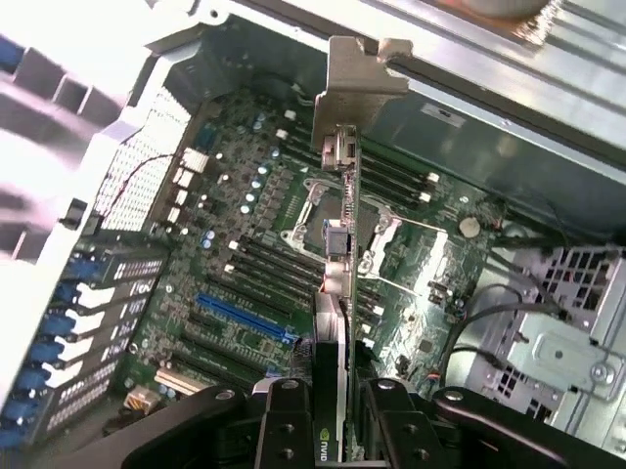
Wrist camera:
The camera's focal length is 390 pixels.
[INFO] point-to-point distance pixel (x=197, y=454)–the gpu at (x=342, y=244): 8.3 cm
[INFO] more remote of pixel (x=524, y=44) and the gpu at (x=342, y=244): pixel (x=524, y=44)
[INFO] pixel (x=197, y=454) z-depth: 9.0 cm
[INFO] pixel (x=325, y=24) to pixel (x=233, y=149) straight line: 17.6 cm
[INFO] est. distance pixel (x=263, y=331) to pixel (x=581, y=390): 26.9 cm
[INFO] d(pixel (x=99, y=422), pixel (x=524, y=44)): 55.2 cm
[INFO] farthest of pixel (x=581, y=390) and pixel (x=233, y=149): pixel (x=233, y=149)
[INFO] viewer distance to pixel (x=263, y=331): 37.1 cm
